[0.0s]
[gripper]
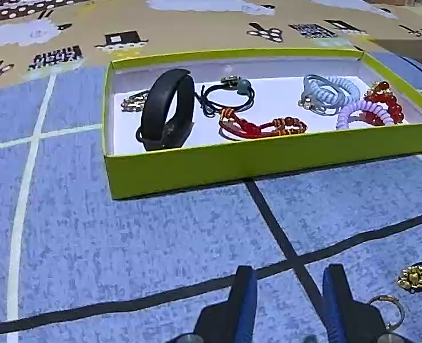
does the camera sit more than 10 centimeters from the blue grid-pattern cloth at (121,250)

yes

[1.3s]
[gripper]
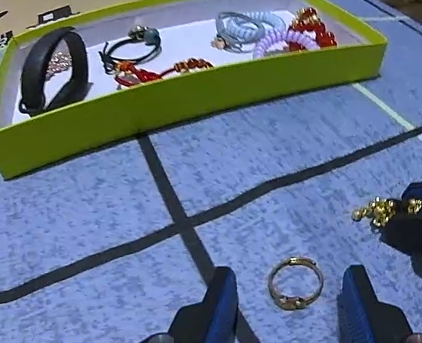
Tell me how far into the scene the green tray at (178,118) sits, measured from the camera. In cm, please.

~20.7 centimeters

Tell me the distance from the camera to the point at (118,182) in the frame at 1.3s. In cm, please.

~17.9 centimeters

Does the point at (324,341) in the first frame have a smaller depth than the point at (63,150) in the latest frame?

yes

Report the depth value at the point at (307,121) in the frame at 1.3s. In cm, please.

~20.6 centimeters

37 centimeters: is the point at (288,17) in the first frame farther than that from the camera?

yes

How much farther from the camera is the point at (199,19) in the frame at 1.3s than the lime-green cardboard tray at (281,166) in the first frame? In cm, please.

8.3 centimeters

